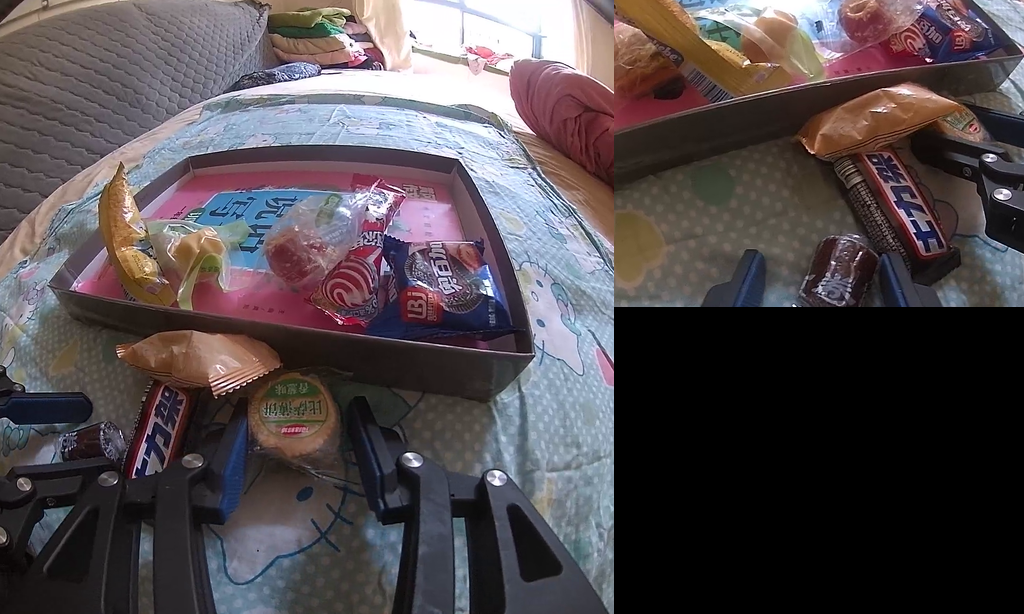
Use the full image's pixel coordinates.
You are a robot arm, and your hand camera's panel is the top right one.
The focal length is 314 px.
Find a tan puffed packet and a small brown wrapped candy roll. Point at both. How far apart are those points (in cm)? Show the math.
Tan puffed packet: at (877, 117), depth: about 13.2 cm
Small brown wrapped candy roll: at (838, 282), depth: about 10.5 cm
Gap in the image plane: about 6.5 cm
Depth gap = 13.2 - 10.5 = 2.7 cm
Distance = sqrt(gap in the image plane^2 + depth gap^2) = sqrt(6.5^2 + 2.7^2) = 7.0 cm
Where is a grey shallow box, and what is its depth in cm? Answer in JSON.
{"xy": [669, 155], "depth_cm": 12.4}
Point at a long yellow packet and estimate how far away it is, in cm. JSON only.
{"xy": [664, 18], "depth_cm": 10.3}
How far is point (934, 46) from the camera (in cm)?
18.6
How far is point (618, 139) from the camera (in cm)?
10.0
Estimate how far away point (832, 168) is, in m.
0.15
